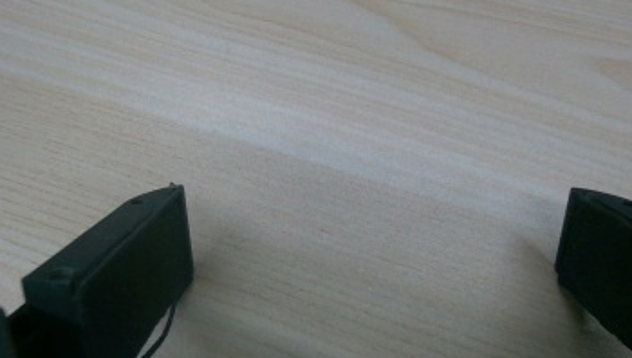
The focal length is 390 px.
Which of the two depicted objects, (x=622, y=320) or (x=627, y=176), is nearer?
(x=622, y=320)

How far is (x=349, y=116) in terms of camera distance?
12.1 centimetres

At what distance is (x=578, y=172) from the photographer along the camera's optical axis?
10.9 cm

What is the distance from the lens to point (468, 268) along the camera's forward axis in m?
0.099

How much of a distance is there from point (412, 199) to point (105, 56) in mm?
113

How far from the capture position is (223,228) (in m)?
0.107

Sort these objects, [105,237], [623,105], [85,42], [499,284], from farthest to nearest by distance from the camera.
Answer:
[85,42] → [623,105] → [499,284] → [105,237]

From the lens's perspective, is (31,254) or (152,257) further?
(31,254)

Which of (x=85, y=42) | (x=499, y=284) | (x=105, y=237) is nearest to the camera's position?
(x=105, y=237)

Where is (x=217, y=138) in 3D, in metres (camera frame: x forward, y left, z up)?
(0.120, 0.030, 0.012)

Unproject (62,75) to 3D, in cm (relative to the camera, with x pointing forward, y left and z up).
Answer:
(13.4, 8.4, 3.5)

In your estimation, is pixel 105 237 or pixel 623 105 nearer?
pixel 105 237

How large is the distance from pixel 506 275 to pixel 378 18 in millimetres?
96

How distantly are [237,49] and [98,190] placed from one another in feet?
0.207

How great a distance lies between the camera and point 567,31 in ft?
0.436

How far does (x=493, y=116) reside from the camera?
119 millimetres

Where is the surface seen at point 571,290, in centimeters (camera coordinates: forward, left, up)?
(8.6, -5.8, -2.5)

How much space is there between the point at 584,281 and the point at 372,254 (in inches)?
1.86

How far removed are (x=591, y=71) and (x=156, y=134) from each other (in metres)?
0.142

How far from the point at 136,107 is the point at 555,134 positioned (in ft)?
0.428

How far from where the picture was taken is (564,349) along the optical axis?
8.9 centimetres

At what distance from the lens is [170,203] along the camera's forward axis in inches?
2.97

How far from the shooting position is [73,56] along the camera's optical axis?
138 mm
